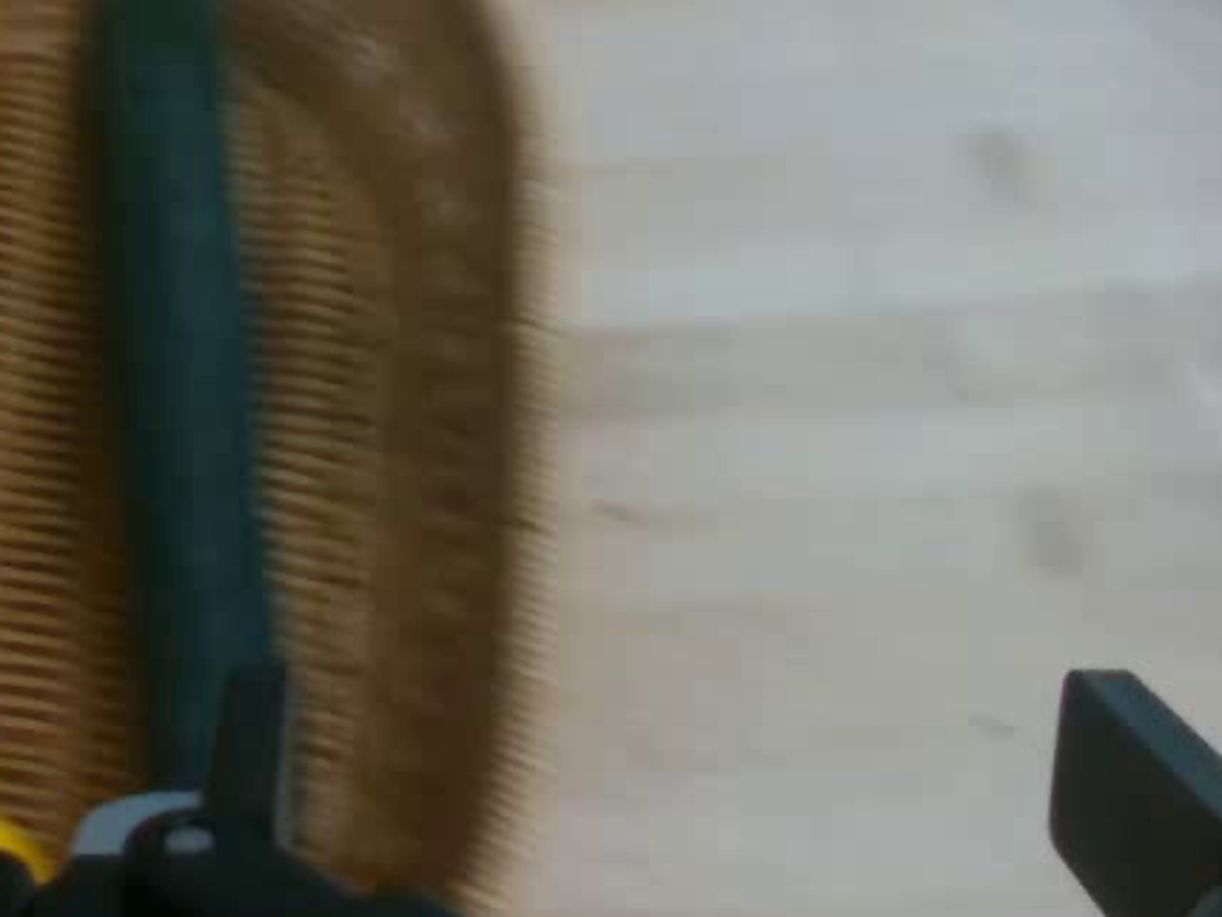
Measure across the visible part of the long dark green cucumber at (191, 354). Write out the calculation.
Physical size ≈ 3.3 cm
Endpoints: (108, 360), (248, 350)
Size in the image = sqrt((248 - 108)^2 + (360 - 350)^2) = 140 px
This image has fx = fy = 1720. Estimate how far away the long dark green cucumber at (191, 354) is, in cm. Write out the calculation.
Depth = focal length * physical size / size in the image = 1720 * 3.3 / 140 = 40.5 cm
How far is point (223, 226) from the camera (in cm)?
41.8
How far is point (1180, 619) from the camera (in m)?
0.405
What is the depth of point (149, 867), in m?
0.126
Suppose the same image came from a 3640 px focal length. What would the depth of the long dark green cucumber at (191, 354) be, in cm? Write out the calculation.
Depth = focal length * physical size / size in the image = 3640 * 3.3 / 140 = 85.8 cm
